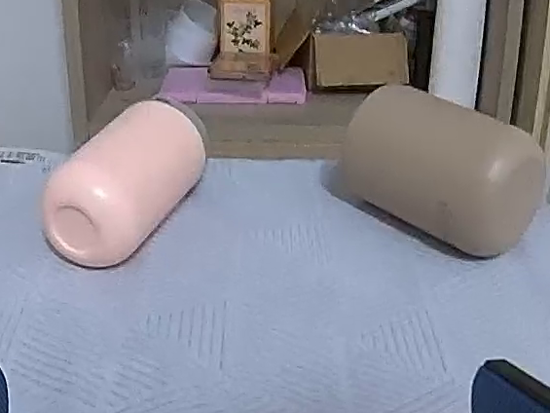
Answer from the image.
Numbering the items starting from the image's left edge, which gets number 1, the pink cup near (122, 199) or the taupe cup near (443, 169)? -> the pink cup
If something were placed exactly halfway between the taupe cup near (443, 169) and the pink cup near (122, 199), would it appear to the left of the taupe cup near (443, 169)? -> yes
